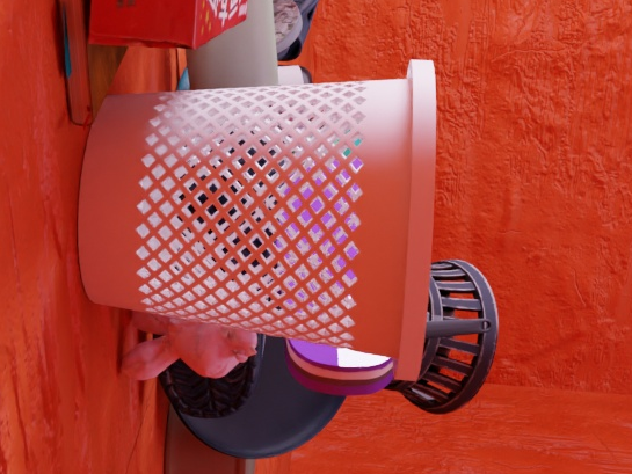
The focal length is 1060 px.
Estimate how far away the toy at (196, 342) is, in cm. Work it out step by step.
Edges: (124, 332), (255, 354)
True size ≈ 9.2 cm
Size in the image = √((255 − 124)² + (354 − 332)²) = 133 px
Distance from the camera = focal length × true size / size in the image = 1060 × 9.2 / 133 = 73.3 cm
